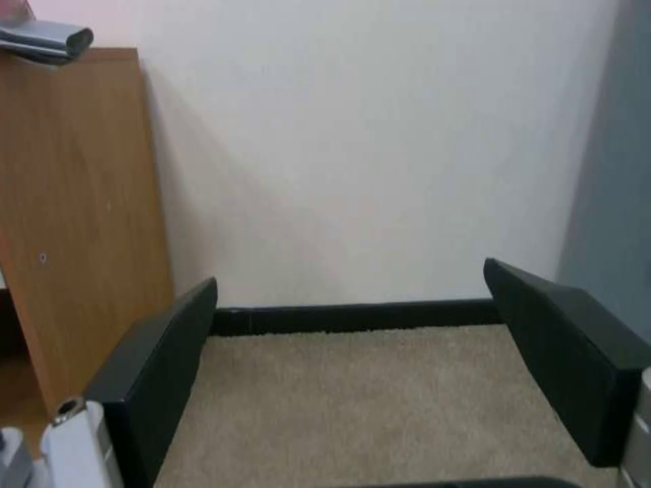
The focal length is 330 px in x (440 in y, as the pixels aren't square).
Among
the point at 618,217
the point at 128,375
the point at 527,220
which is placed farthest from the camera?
the point at 527,220

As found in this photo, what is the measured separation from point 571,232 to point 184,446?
0.825m

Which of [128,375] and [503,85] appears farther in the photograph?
[503,85]

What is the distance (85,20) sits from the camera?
53.4 cm

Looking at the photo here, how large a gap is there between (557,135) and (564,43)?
0.126 m

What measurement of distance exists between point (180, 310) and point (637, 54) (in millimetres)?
762

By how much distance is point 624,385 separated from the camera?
0.226 feet

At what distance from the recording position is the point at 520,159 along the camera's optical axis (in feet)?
2.149

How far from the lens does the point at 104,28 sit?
53.9 centimetres

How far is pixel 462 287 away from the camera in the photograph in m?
0.739

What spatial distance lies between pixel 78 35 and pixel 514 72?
0.661 m

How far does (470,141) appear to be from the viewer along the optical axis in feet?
2.093

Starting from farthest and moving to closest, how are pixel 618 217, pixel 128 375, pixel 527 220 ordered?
pixel 527 220
pixel 618 217
pixel 128 375

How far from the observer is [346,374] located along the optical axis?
0.654 m

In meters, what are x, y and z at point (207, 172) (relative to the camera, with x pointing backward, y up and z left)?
(-0.621, 0.102, 0.221)

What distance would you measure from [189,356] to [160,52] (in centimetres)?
57.9

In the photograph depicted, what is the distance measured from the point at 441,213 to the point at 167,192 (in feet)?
1.791

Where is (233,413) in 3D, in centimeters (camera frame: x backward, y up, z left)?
(-58.2, -22.6, 16.2)

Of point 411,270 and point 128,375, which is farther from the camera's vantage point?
point 411,270

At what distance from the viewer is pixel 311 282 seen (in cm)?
70.9

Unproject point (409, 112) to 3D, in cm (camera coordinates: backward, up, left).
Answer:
(-61.3, 18.5, -15.9)

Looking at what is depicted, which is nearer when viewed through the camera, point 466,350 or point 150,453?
point 150,453

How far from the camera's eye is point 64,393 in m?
0.374
